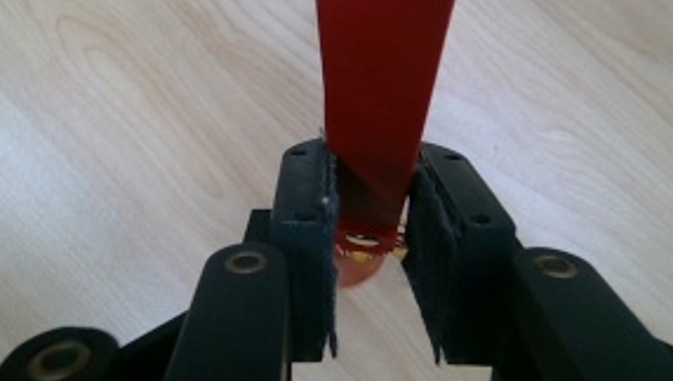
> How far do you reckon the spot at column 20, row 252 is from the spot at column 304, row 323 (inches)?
8.9 inches
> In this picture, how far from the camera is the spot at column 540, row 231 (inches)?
11.0 inches
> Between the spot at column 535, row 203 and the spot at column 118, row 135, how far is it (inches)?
8.8 inches
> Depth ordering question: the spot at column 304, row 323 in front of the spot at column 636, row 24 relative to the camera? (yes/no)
yes
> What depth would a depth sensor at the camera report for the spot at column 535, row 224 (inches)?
11.0 inches
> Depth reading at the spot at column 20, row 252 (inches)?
9.9 inches
